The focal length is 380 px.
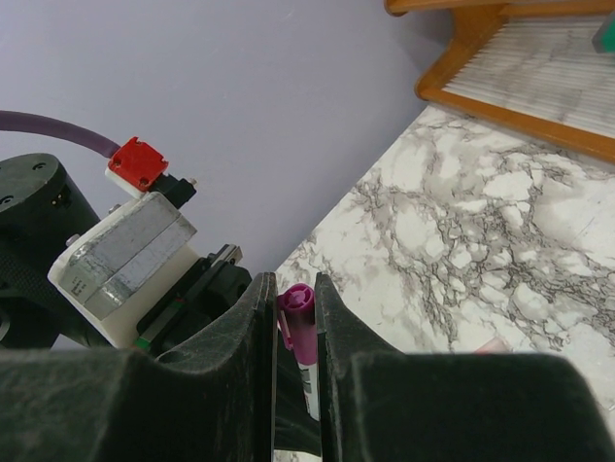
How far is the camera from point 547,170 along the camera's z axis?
39.0cm

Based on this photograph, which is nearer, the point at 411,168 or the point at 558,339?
the point at 558,339

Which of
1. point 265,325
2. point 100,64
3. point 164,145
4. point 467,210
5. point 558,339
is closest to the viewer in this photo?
point 265,325

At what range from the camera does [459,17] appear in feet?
1.913

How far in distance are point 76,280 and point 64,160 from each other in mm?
540

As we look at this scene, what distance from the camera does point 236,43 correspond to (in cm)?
57.0

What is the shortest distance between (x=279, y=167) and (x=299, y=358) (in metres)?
0.535

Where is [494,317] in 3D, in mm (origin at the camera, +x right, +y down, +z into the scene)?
(169, 79, 342)

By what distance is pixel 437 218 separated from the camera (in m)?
0.468

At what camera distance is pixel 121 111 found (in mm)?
567

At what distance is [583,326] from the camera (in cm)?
28.5

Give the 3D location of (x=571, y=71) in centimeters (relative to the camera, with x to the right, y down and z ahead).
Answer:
(31.2, -18.8, 44.3)

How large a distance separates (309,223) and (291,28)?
32.7 centimetres

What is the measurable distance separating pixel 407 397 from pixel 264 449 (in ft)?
0.251

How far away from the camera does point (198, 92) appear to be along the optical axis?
0.585 m

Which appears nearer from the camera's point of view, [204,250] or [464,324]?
[464,324]

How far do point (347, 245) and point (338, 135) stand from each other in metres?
0.210

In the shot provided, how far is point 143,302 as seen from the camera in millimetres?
171

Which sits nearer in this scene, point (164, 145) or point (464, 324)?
point (464, 324)

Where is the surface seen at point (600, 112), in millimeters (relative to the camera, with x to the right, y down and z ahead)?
(299, -121, 381)

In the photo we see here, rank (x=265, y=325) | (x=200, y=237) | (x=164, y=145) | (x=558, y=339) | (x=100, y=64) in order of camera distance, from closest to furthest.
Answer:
(x=265, y=325) → (x=558, y=339) → (x=100, y=64) → (x=164, y=145) → (x=200, y=237)

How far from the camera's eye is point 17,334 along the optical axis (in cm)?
22.7
